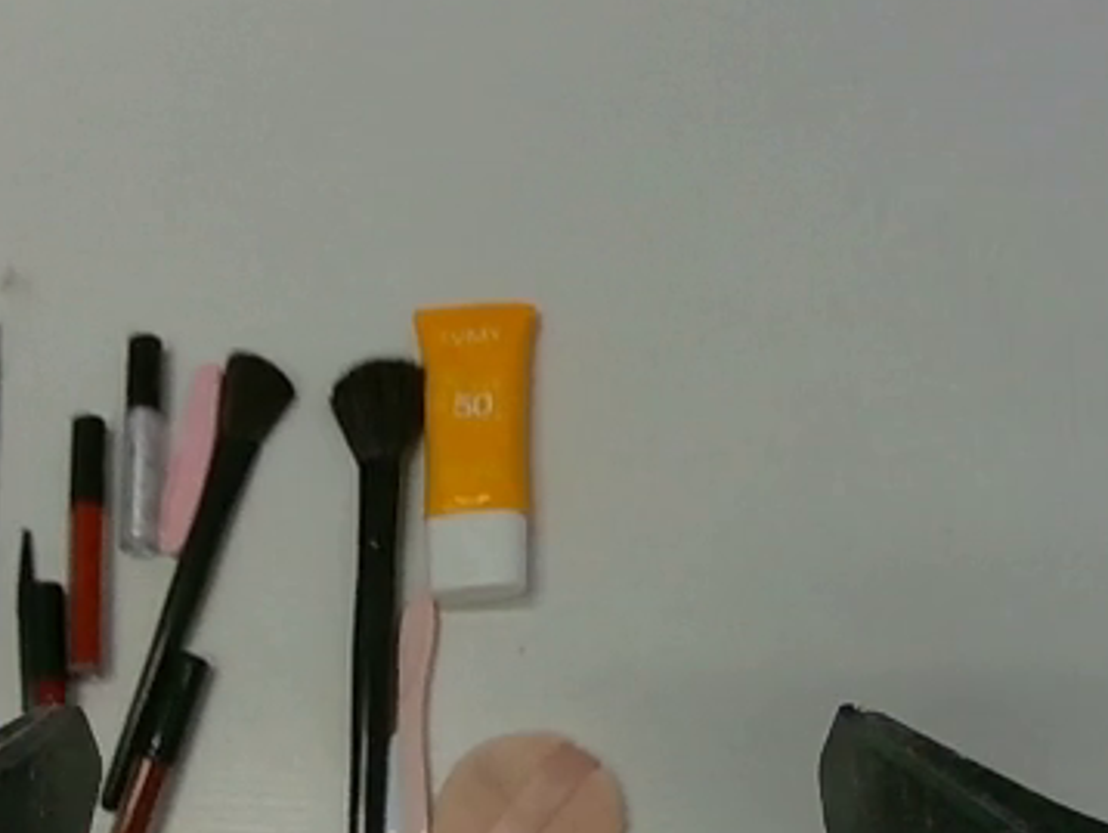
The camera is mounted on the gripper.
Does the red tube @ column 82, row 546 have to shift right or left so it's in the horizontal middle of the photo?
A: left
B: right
B
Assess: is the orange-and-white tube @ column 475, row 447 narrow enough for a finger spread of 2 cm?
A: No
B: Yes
A
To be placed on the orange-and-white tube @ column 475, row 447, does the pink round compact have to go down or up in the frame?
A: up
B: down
A
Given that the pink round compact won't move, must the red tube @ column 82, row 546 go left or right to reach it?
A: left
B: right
B
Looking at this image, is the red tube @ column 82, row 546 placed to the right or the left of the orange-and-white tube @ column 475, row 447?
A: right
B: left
B
